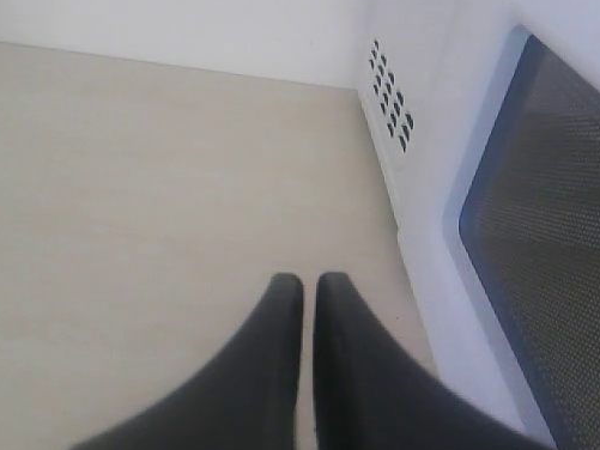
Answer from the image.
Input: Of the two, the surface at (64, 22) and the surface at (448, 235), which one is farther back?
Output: surface at (64, 22)
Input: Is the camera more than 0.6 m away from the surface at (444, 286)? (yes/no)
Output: no
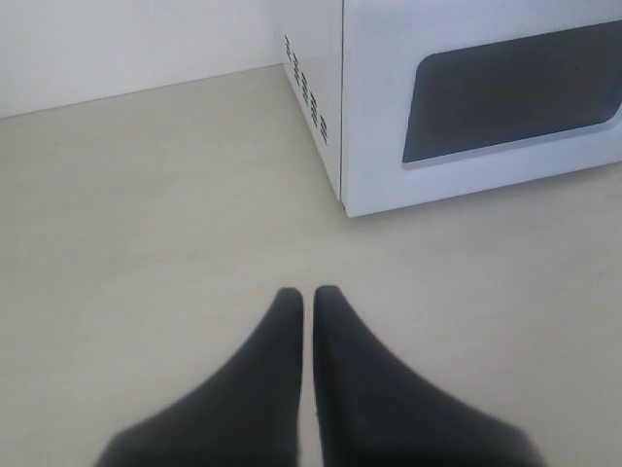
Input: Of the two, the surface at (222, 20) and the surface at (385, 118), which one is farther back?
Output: surface at (222, 20)
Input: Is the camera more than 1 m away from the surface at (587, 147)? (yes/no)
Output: no
